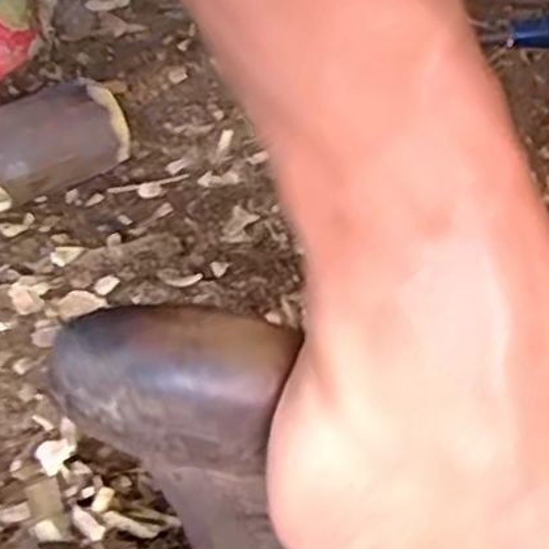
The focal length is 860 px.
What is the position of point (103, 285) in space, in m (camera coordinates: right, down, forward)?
(-0.099, 0.006, 0.508)

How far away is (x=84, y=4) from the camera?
0.673m

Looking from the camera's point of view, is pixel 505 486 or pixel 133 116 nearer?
pixel 505 486

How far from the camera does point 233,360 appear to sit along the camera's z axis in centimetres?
21.1

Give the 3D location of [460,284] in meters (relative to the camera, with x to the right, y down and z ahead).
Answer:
(0.038, 0.002, 0.176)

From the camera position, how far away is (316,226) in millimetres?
181

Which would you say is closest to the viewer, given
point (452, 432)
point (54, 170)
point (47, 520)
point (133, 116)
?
point (452, 432)

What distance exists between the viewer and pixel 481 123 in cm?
17.9

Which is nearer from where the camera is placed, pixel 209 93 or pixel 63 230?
pixel 63 230

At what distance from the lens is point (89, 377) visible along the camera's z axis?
0.208m

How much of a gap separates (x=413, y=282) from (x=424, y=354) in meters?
0.015

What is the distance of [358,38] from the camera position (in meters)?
0.178

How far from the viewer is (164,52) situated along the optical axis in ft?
2.154

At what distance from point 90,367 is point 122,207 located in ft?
1.201

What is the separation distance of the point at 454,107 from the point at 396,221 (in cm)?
2.7

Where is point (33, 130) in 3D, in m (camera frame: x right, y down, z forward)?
(-0.142, -0.086, 0.508)

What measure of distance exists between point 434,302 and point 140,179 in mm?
426

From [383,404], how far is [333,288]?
27 millimetres

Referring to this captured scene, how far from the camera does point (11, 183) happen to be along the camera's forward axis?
516 millimetres

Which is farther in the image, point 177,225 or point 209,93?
point 209,93

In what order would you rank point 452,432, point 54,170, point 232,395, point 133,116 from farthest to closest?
point 133,116 → point 54,170 → point 232,395 → point 452,432

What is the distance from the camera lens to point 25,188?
52.2cm

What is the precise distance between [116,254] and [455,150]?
0.371 meters
